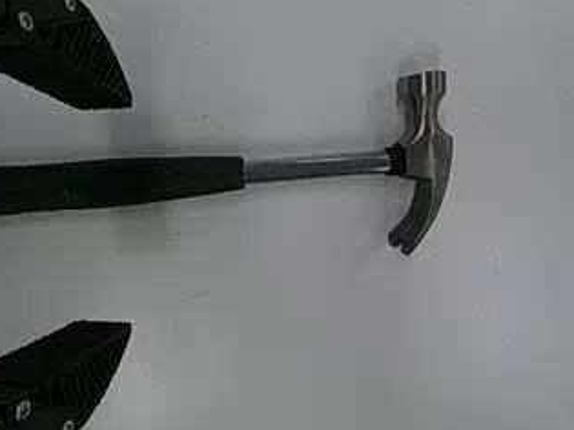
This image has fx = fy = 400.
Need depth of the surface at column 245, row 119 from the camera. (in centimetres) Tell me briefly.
Approximately 20.9 cm.
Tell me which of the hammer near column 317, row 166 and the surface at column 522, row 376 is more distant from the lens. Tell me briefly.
I think the surface at column 522, row 376.
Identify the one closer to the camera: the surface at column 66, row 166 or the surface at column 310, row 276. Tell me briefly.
The surface at column 66, row 166 sits closer.
